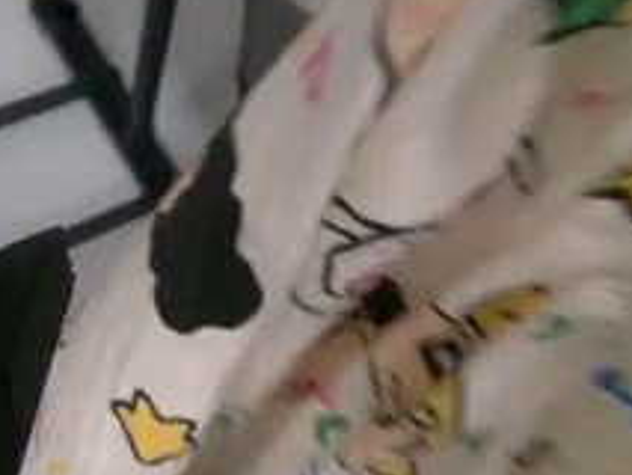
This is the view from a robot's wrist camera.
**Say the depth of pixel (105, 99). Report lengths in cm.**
98.9 cm

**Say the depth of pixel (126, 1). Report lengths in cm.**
107.7 cm

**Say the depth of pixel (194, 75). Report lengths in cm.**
105.6 cm

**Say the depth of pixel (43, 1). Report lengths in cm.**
101.6 cm

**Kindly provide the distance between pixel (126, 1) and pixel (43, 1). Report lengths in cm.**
9.6 cm

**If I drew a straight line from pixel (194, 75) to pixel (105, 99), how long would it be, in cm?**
11.1 cm

